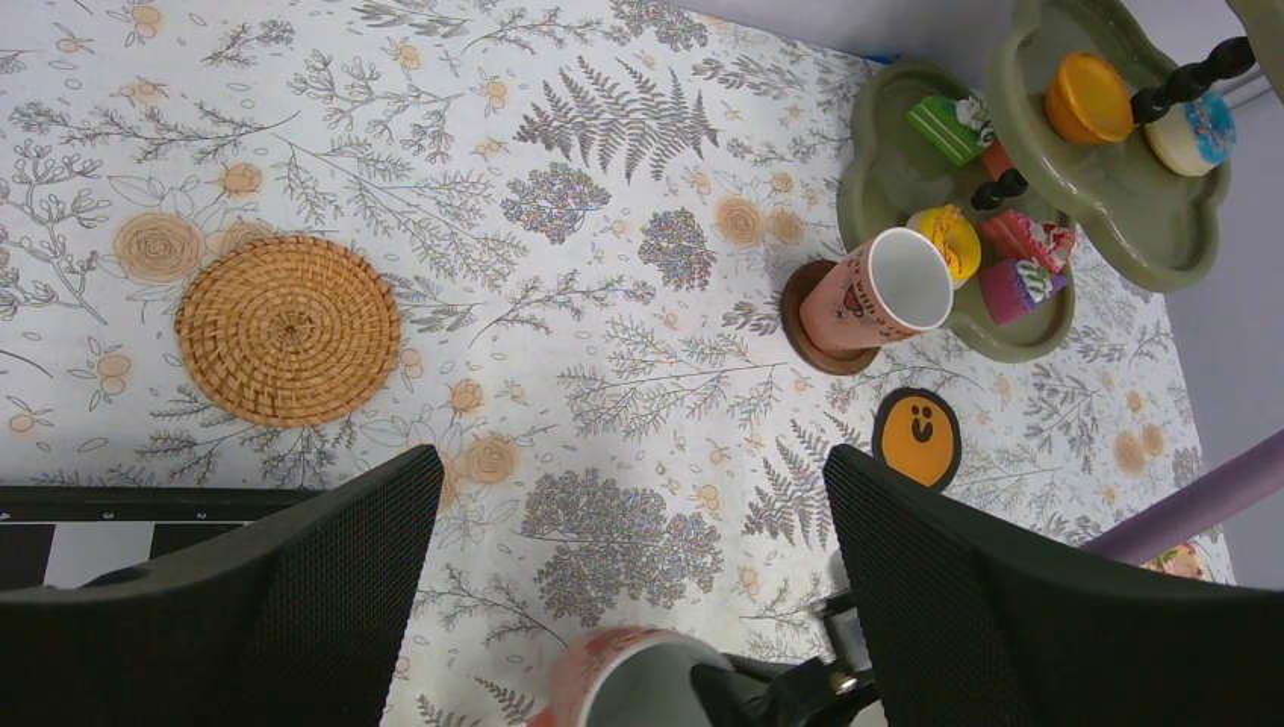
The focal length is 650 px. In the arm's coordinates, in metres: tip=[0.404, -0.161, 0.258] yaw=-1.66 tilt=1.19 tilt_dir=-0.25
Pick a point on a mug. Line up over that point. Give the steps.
Mug: pixel (866, 317)
Where the gripper would land: (475, 516)
Gap right in the picture ≈ 0.216 m
Gap up in the picture ≈ 0.123 m
Picture right, in the arm's axes = (cos(yaw), sin(yaw)) = (cos(-1.66), sin(-1.66)) = (-0.089, -0.996)
Picture up, in the arm's axes = (-sin(yaw), cos(yaw)) = (0.996, -0.089)
Move = gap right × picture right + gap up × picture up = 0.216 × (-0.089, -0.996) + 0.123 × (0.996, -0.089) = (0.103, -0.226) m
Goal = tip + move = (0.404, -0.161) + (0.103, -0.226) = (0.507, -0.387) m
Distance to move = √(0.103² + (-0.226)²) = 0.248 m
Lined up before moving (within 0.02 m)? 0.248 ≥ 0.02, so no
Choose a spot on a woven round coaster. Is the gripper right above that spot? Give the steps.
Woven round coaster: pixel (286, 321)
Where the gripper would land: (475, 516)
Gap right in the picture ≈ -0.108 m
Gap up in the picture ≈ 0.099 m
Picture right, in the arm's axes = (cos(yaw), sin(yaw)) = (cos(-1.66), sin(-1.66)) = (-0.089, -0.996)
Picture up, in the arm's axes = (-sin(yaw), cos(yaw)) = (0.996, -0.089)
Move = gap right × picture right + gap up × picture up = -0.108 × (-0.089, -0.996) + 0.099 × (0.996, -0.089) = (0.108, 0.099) m
Goal = tip + move = (0.404, -0.161) + (0.108, 0.099) = (0.512, -0.062) m
Distance to move = √(0.108² + 0.099²) = 0.147 m
Lined up (within 0.02 m)? 0.147 ≥ 0.02, so no
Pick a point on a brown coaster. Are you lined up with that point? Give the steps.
Brown coaster: pixel (848, 364)
Where the gripper would land: (475, 516)
Gap right in the picture ≈ 0.261 m
Gap up in the picture ≈ 0.118 m
Picture right, in the arm's axes = (cos(yaw), sin(yaw)) = (cos(-1.66), sin(-1.66)) = (-0.089, -0.996)
Picture up, in the arm's axes = (-sin(yaw), cos(yaw)) = (0.996, -0.089)
Move = gap right × picture right + gap up × picture up = 0.261 × (-0.089, -0.996) + 0.118 × (0.996, -0.089) = (0.094, -0.270) m
Goal = tip + move = (0.404, -0.161) + (0.094, -0.270) = (0.498, -0.431) m
Distance to move = √(0.094² + (-0.270)²) = 0.286 m
Lined up (within 0.02 m)? 0.286 ≥ 0.02, so no
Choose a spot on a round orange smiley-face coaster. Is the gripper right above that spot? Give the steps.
Round orange smiley-face coaster: pixel (916, 423)
Where the gripper would land: (475, 516)
Gap right in the picture ≈ 0.327 m
Gap up in the picture ≈ 0.079 m
Picture right, in the arm's axes = (cos(yaw), sin(yaw)) = (cos(-1.66), sin(-1.66)) = (-0.089, -0.996)
Picture up, in the arm's axes = (-sin(yaw), cos(yaw)) = (0.996, -0.089)
Move = gap right × picture right + gap up × picture up = 0.327 × (-0.089, -0.996) + 0.079 × (0.996, -0.089) = (0.050, -0.333) m
Goal = tip + move = (0.404, -0.161) + (0.050, -0.333) = (0.454, -0.494) m
Distance to move = √(0.050² + (-0.333)²) = 0.337 m
Lined up (within 0.02 m)? 0.337 ≥ 0.02, so no
